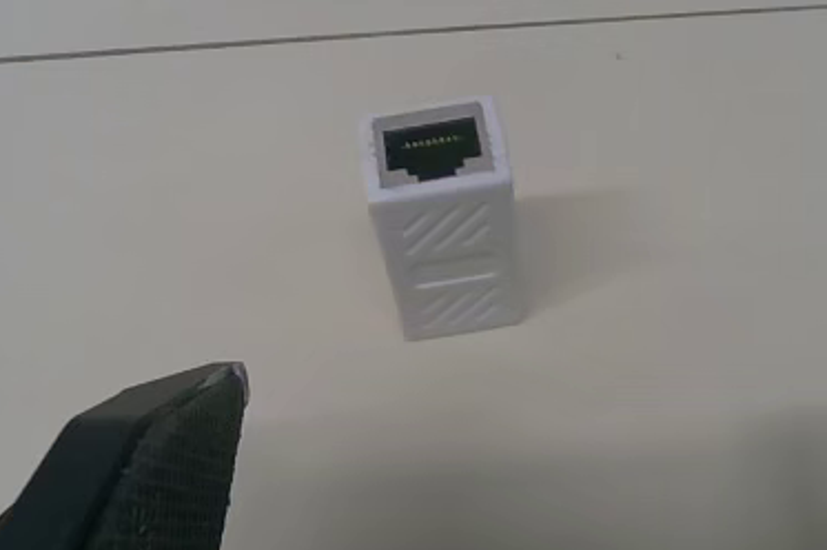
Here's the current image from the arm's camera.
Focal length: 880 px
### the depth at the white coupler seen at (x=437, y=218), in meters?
Roughly 0.124 m.

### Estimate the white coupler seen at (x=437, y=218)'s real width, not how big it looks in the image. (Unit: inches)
Roughly 0.8 in.

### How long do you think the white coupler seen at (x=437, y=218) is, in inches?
Roughly 1.5 in.

